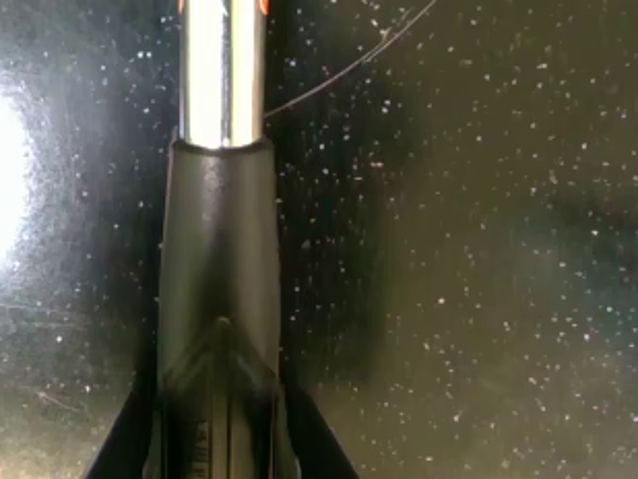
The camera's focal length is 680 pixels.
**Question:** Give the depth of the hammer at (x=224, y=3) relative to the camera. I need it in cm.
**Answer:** That's 7.7 centimeters.

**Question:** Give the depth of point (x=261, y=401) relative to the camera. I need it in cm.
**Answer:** That's 8.8 centimeters.

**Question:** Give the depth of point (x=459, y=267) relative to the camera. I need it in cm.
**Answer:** That's 9.7 centimeters.

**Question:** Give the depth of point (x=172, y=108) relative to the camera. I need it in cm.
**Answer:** That's 8.4 centimeters.

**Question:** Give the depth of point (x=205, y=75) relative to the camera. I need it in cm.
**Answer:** That's 8.0 centimeters.

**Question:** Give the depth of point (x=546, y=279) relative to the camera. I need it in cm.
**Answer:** That's 10.0 centimeters.

